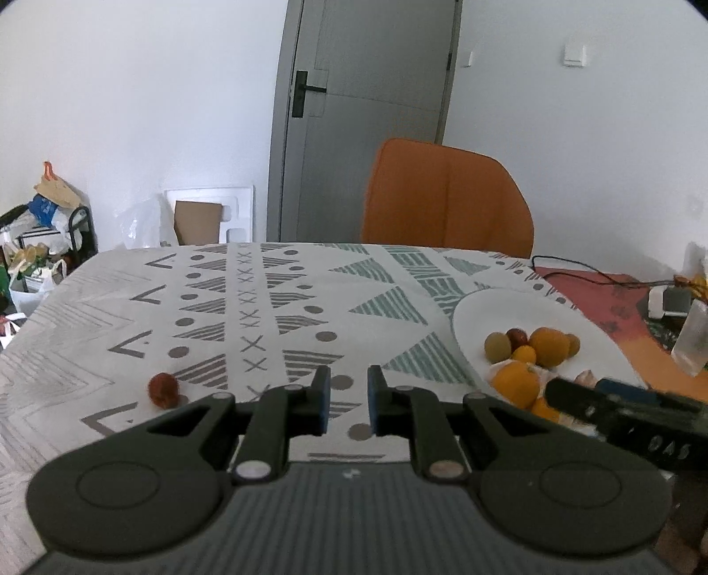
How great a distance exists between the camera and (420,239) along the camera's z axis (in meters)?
0.74

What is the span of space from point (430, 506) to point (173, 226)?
1702 millimetres

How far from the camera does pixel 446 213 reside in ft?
2.57

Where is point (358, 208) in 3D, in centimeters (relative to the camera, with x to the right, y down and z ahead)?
(4.2, -46.4, 171.0)

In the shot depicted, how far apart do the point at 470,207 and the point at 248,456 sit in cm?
83.2

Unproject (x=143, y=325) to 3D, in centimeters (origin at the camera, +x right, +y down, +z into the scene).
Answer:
(-19.8, 2.9, 27.0)

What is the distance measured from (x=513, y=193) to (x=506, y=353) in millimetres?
655

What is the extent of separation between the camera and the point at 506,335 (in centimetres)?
29.9

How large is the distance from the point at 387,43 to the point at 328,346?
1.66 m

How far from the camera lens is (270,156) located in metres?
1.47

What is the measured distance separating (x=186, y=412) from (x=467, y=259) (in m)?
0.49

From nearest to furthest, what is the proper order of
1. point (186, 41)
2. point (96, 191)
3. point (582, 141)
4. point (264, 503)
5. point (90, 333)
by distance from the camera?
point (264, 503) < point (90, 333) < point (582, 141) < point (186, 41) < point (96, 191)

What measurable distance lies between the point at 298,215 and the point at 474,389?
60.36 inches

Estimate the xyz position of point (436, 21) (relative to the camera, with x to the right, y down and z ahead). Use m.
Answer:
(0.458, -1.456, 1.245)

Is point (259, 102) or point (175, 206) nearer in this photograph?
point (259, 102)

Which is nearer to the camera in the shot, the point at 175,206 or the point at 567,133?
the point at 567,133

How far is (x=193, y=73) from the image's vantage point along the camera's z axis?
3.809 ft

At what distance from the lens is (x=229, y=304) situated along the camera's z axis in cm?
31.8

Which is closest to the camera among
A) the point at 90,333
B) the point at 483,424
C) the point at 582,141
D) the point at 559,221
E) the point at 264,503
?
the point at 264,503

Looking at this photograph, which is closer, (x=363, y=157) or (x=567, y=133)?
(x=567, y=133)

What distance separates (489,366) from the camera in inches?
10.38

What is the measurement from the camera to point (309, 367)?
260mm

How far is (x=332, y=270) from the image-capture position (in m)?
0.41
